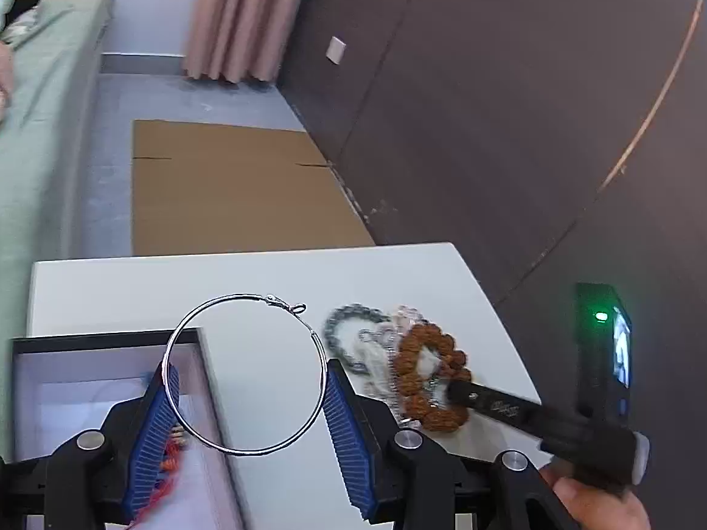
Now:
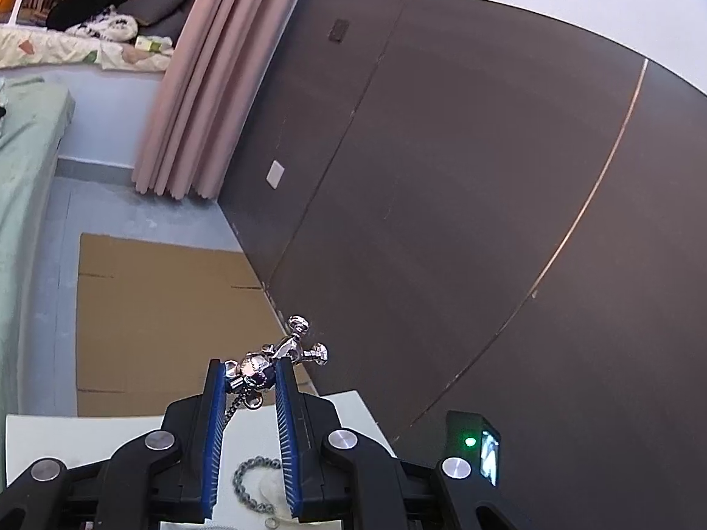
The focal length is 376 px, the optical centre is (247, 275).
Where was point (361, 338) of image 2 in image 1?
[438, 213]
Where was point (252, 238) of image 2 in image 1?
[315, 118]
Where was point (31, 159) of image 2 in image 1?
[72, 36]
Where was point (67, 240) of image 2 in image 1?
[119, 129]
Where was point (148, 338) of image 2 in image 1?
[210, 216]
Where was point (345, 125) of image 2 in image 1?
out of view
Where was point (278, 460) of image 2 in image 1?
[375, 311]
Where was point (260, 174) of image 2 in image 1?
[319, 54]
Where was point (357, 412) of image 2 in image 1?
[454, 269]
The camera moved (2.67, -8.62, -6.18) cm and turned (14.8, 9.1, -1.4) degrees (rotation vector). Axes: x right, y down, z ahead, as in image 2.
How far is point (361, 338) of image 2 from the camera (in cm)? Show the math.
Same point in image 1: (438, 213)
Lens distortion: too large to triangulate
Depth by eye: about 97.6 cm
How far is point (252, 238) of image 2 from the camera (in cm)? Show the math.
Same point in image 1: (315, 118)
Lens distortion: too large to triangulate
Depth by eye: about 155.7 cm
